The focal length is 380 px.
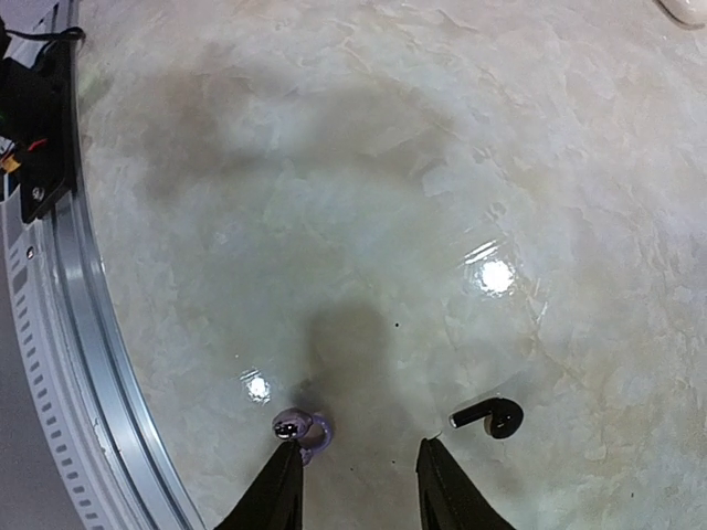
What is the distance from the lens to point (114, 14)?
248 millimetres

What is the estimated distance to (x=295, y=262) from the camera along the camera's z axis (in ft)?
0.592

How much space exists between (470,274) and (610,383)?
8.9cm

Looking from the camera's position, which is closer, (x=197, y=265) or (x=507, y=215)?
(x=507, y=215)

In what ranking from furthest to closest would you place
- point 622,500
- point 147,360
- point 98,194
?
1. point 98,194
2. point 147,360
3. point 622,500

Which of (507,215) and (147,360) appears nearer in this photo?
(507,215)

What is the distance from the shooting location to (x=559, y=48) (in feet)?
0.552

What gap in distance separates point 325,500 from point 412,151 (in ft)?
0.585

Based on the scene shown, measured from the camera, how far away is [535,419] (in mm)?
150

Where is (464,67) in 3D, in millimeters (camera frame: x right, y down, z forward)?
(58, -104, 177)

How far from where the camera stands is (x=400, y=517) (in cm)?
15.4

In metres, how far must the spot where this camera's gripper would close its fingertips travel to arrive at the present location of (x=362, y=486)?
0.087

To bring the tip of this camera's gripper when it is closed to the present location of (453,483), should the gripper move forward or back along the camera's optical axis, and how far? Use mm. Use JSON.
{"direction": "back", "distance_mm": 25}

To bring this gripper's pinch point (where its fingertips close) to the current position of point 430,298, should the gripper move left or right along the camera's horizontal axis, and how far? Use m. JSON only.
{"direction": "right", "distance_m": 0.032}

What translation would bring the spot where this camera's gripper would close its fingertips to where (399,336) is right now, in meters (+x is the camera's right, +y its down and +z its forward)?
(0.019, -0.020, 0.074)

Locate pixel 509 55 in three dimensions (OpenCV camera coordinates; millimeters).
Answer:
(85, -114, 173)

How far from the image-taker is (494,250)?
16.4 cm

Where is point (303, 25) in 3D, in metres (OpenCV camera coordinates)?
(-0.032, -0.147, 0.200)

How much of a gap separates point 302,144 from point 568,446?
0.201 m

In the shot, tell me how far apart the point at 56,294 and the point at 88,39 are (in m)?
0.242

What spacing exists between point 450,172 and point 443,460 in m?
0.131

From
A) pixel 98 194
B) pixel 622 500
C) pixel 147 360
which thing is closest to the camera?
pixel 622 500

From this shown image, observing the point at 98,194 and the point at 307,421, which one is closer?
the point at 307,421

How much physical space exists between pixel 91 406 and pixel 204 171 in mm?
174

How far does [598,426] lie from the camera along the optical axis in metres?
0.142

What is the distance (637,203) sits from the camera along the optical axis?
15.1 centimetres

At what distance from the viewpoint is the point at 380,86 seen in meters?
0.185
